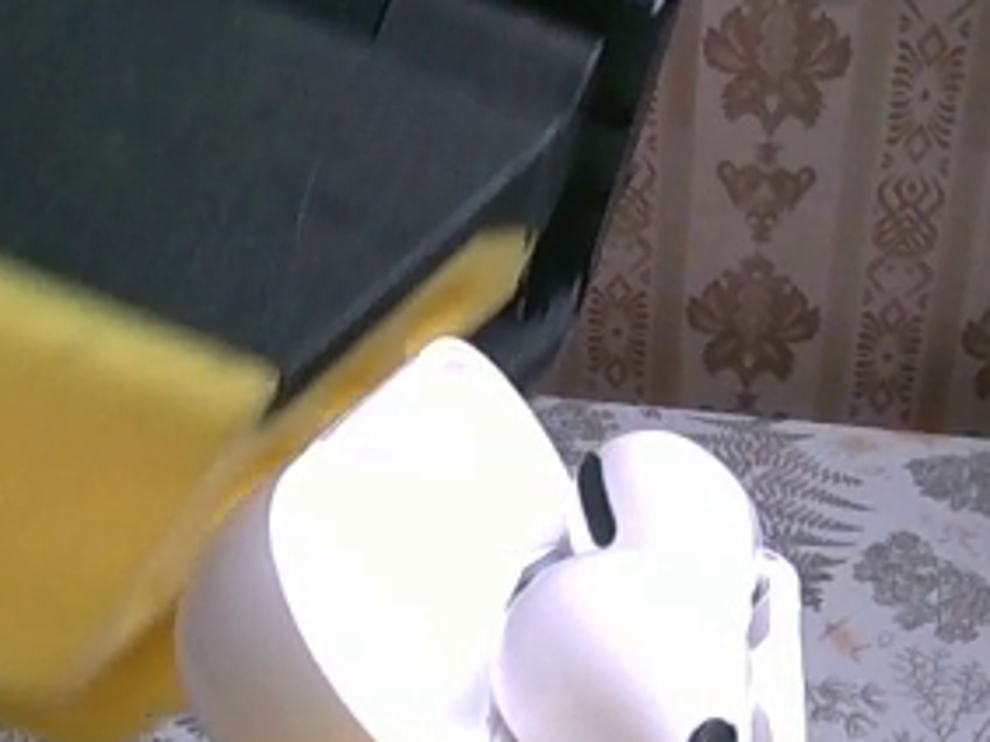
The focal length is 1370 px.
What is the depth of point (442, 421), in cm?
9.7
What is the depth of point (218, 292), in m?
0.107
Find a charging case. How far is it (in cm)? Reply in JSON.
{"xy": [351, 589], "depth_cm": 7.9}
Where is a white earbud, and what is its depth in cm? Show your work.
Position in the image: (624, 666)
Edge pixels: (498, 705), (746, 705)
Apparent size = 746 - 498 = 248 px
True size ≈ 1.5 cm
Depth = focal length × true size / apparent size = 1370 × 1.5 / 248 = 8.3 cm
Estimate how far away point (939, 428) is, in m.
0.720
